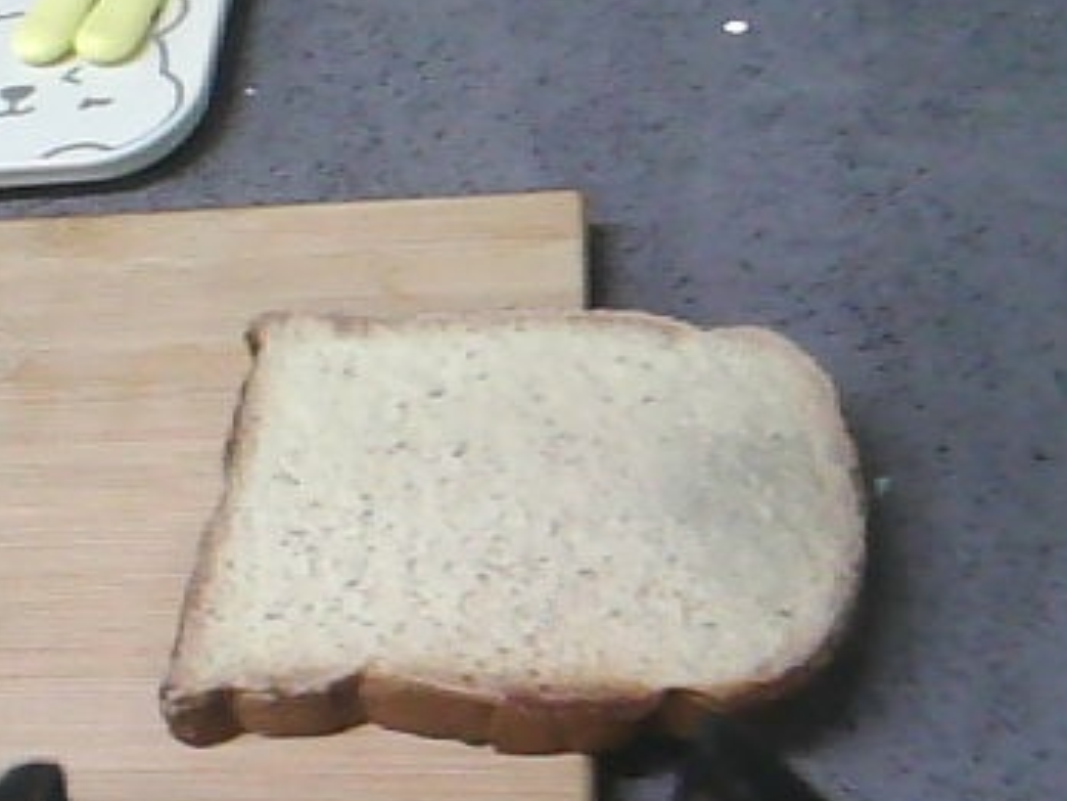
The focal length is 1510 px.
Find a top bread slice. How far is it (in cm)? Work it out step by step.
Position in the image: (528, 532)
Opposite edges: (206, 530), (863, 530)
Apparent span = 863 - 206 = 657 px
Physical span ≈ 13.7 cm
Depth = focal length × physical span / apparent span = 1510 × 13.7 / 657 = 31.5 cm
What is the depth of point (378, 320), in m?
0.363
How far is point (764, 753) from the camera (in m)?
0.108
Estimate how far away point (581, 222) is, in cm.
39.7
